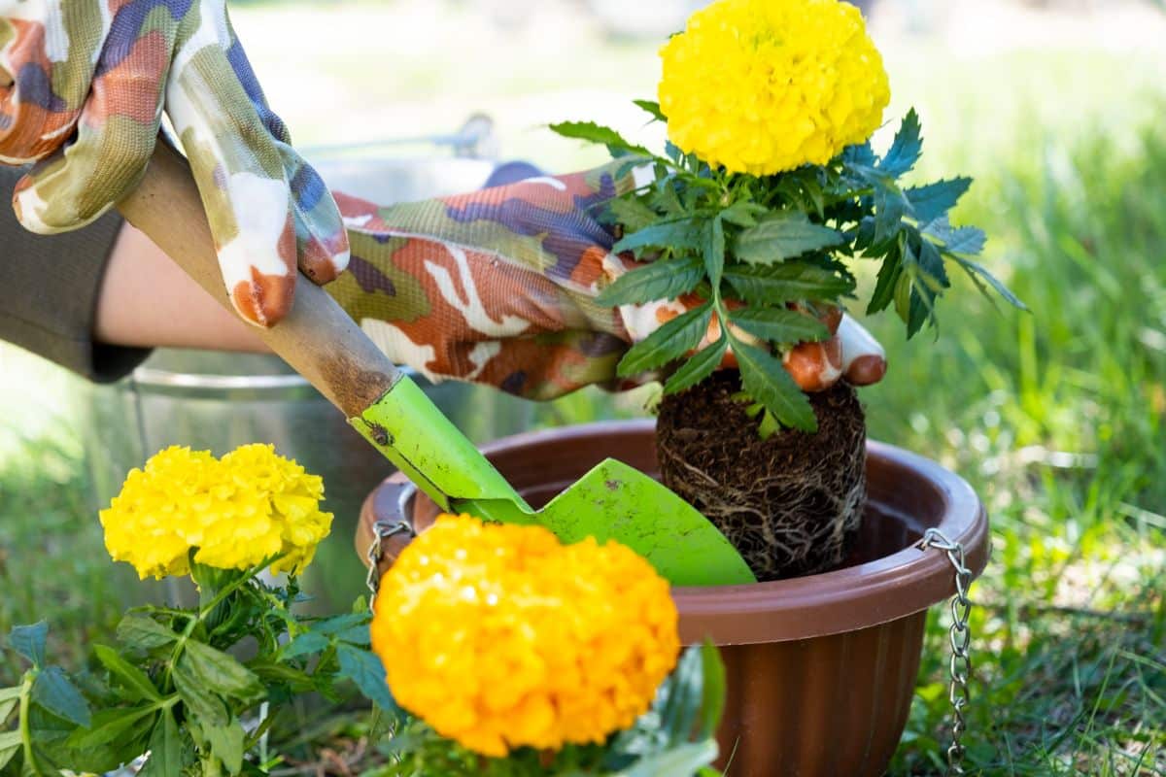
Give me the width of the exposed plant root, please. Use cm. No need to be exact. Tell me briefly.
9 centimeters or so.
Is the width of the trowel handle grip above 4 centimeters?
no
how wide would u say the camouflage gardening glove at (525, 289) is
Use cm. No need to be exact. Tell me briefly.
Looks like 9 centimeters.
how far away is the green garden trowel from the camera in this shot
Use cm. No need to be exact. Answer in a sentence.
The green garden trowel sits about 67 centimeters away.
